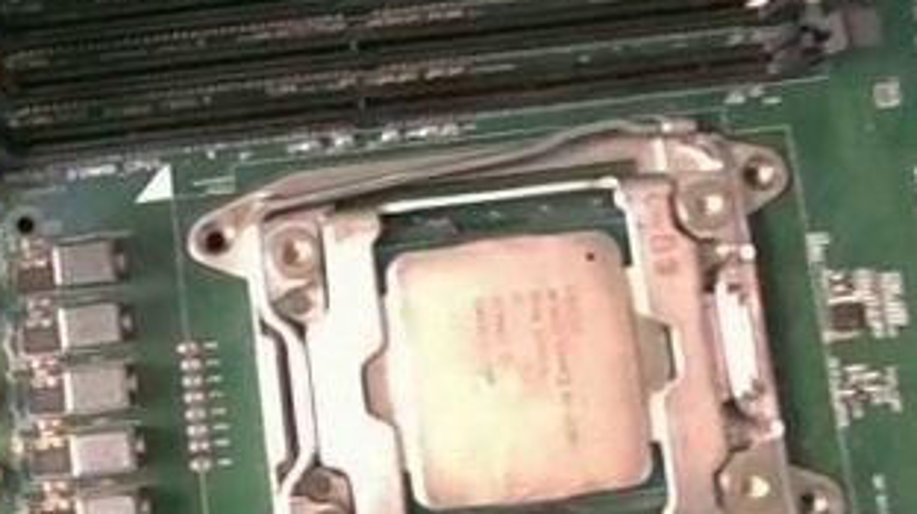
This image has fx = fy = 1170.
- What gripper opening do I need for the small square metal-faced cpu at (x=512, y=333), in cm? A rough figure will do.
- 4 cm.
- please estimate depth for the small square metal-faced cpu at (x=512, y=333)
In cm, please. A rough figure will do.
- 19 cm.
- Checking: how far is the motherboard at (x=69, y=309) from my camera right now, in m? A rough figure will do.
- 0.19 m.
